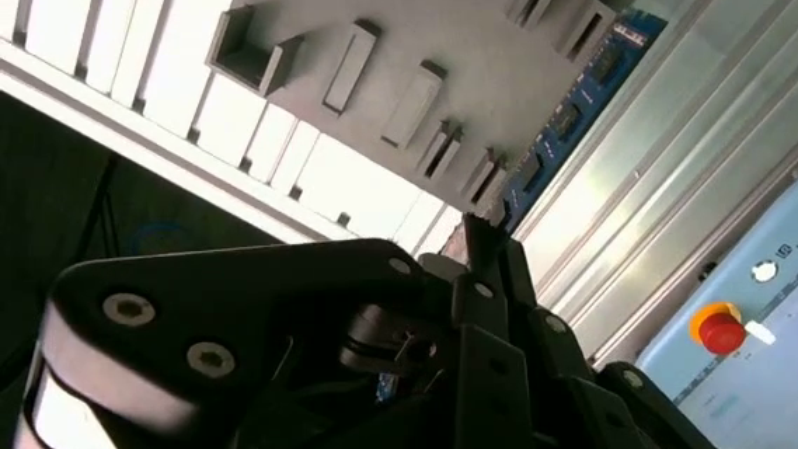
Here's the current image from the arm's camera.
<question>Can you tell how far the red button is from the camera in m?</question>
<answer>0.380</answer>
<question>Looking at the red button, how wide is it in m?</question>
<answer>0.030</answer>
